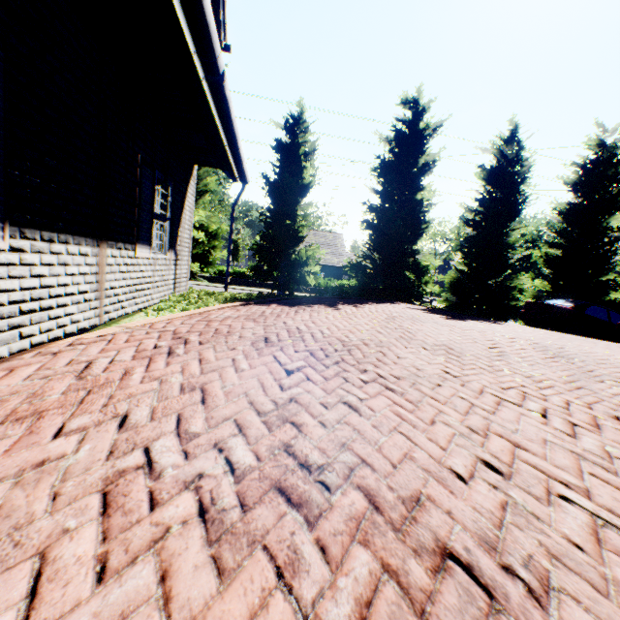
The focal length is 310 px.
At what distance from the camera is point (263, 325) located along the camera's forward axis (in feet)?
17.6

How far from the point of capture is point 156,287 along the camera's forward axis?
6359 millimetres

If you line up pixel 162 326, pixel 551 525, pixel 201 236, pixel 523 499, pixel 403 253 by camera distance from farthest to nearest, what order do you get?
1. pixel 403 253
2. pixel 201 236
3. pixel 162 326
4. pixel 523 499
5. pixel 551 525

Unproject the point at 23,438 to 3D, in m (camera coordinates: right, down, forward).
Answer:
(-1.67, 0.75, 1.80)

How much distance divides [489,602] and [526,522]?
598mm

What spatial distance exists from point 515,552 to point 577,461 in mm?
1271

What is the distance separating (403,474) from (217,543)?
1.11 meters

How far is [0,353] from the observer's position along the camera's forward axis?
106 inches

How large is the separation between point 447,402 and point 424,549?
6.04 ft

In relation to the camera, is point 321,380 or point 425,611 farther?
point 321,380

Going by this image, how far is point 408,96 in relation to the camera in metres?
15.1

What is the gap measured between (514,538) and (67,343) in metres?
4.29

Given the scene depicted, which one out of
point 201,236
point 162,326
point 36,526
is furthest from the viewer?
point 201,236

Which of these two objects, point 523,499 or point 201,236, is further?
point 201,236

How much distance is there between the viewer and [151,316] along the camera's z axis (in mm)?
5715

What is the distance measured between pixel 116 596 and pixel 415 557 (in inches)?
45.1

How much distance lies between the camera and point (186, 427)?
2.09 metres

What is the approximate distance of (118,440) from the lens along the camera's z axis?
1.88 meters

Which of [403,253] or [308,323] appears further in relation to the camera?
[403,253]

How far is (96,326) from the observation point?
4559mm

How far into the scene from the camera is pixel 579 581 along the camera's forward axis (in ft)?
4.26

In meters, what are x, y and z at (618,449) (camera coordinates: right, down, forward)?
(2.45, 1.10, 2.46)

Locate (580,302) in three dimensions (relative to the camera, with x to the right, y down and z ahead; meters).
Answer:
(10.07, -0.27, 11.53)
